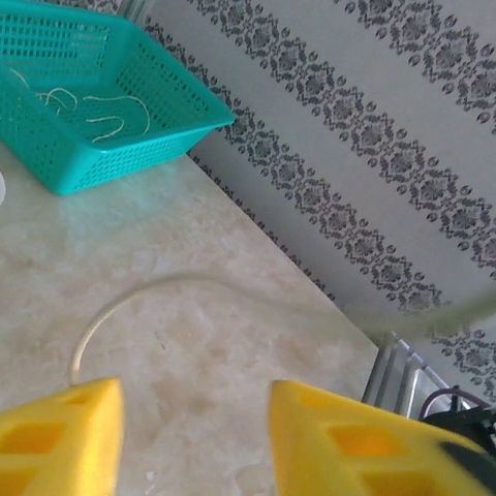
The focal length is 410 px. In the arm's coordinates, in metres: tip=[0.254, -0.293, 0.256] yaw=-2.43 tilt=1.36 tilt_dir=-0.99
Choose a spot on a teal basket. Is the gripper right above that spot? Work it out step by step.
Teal basket: pixel (74, 171)
Going straight down, the gripper lands: below the image
Gap right in the image ~ -0.042 m
Gap up in the image ~ 0.323 m
Image right, in the arm's axes = (cos(yaw), sin(yaw)) = (cos(-2.43), sin(-2.43)) = (-0.757, -0.653)
Image up, in the arm's axes = (-sin(yaw), cos(yaw)) = (0.653, -0.757)
Move = gap right * image right + gap up * image up = -0.042 * (-0.757, -0.653) + 0.323 * (0.653, -0.757) = (0.243, -0.217) m
Goal = tip + move = (0.254, -0.293) + (0.243, -0.217) = (0.497, -0.510) m
Distance to move = sqrt(0.243**2 + (-0.217)**2) = 0.326 m
Lined up (within 0.02 m)? 0.326 >= 0.02, so no
